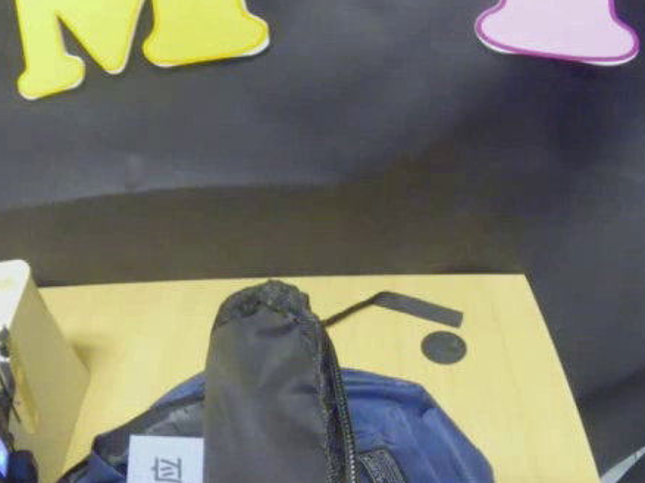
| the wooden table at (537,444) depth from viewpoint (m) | 0.426 |
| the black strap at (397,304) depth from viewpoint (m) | 0.639 |
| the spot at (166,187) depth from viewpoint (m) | 0.608 |
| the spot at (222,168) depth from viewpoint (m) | 0.585 |
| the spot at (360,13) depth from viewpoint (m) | 0.456 |
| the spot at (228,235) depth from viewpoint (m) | 0.656 |
